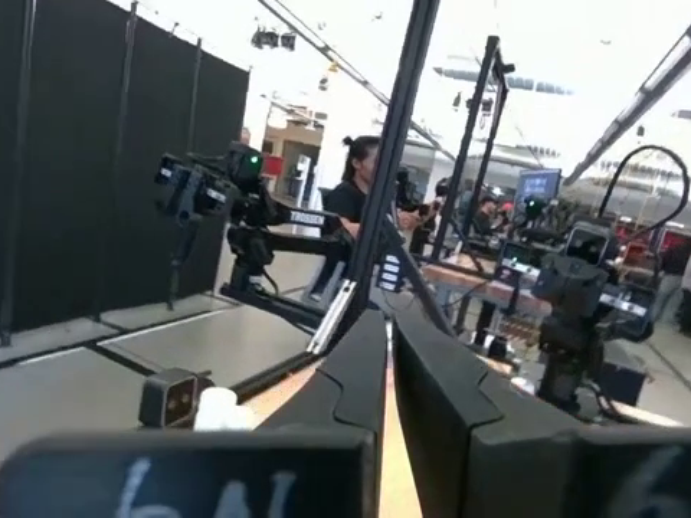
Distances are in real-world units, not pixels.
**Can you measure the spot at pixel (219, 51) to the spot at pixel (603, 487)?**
4.08 m

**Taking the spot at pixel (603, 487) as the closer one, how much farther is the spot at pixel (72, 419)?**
2.09 m

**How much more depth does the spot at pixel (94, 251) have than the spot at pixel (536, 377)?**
2.10 m

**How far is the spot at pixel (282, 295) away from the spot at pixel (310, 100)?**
3.94 m

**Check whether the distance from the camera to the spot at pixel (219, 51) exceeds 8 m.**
no

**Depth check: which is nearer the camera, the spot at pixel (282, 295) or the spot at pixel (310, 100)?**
the spot at pixel (282, 295)

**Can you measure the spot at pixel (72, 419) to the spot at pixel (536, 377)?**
2.13 m

